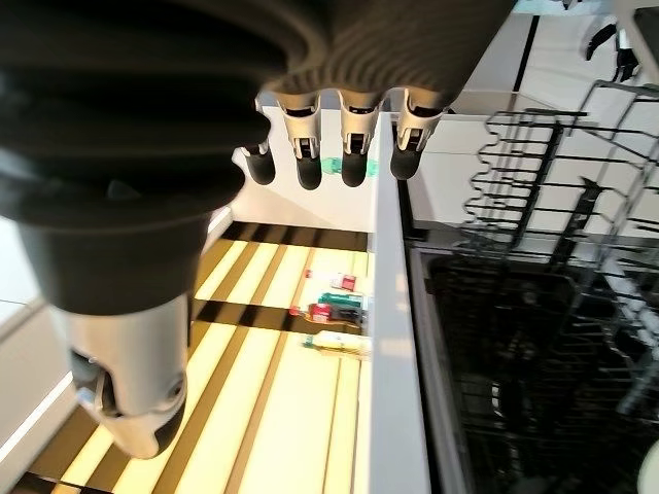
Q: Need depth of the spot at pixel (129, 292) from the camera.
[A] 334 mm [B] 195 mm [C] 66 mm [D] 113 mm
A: C
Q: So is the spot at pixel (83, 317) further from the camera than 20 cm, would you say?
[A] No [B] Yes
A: A
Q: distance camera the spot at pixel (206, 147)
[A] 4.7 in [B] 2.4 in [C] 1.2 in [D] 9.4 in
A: B
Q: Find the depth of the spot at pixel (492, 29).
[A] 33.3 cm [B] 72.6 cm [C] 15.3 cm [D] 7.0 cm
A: D
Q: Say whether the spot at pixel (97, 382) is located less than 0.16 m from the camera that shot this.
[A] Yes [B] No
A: A
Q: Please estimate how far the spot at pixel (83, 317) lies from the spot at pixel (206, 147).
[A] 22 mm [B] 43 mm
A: B
